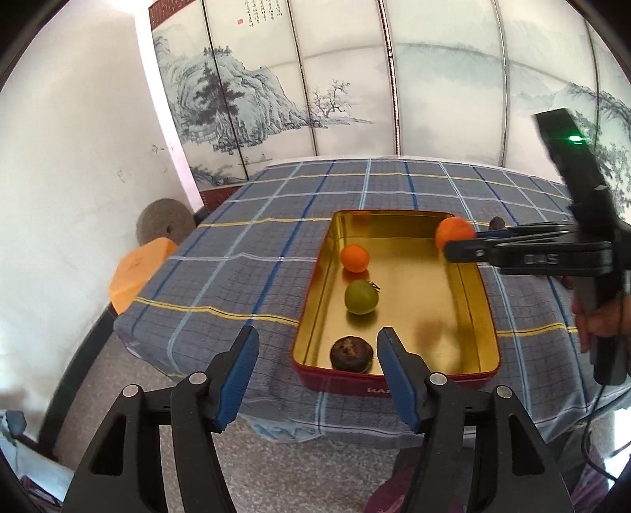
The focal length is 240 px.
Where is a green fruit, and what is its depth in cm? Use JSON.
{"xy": [361, 297], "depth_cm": 24.4}
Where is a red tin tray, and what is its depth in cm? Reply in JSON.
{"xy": [487, 316], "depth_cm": 17.9}
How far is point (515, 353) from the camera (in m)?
0.180
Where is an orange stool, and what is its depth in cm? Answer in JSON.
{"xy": [138, 272], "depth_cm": 70.3}
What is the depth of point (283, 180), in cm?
60.6
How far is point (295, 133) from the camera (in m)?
1.190
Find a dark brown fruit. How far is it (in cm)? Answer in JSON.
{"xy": [352, 354], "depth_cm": 20.0}
